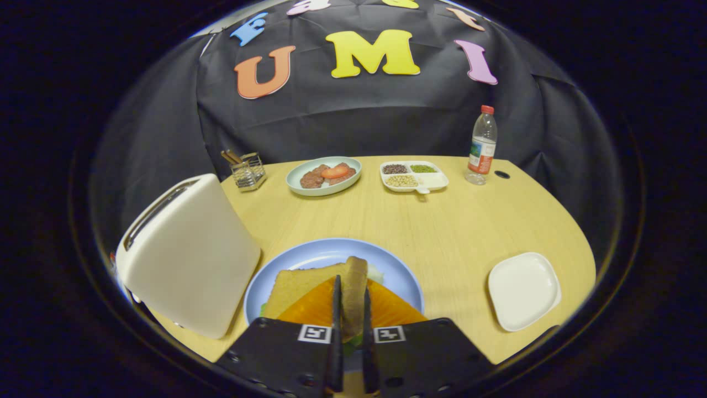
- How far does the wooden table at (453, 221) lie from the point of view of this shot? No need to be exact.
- approximately 0.29 meters
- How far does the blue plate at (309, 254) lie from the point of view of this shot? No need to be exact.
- approximately 0.23 meters
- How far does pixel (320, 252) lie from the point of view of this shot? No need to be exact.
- approximately 0.23 meters
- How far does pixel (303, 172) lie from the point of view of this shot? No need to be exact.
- approximately 0.50 meters
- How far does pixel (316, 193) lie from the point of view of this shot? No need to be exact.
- approximately 0.38 meters
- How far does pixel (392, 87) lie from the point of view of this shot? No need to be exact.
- approximately 0.55 meters
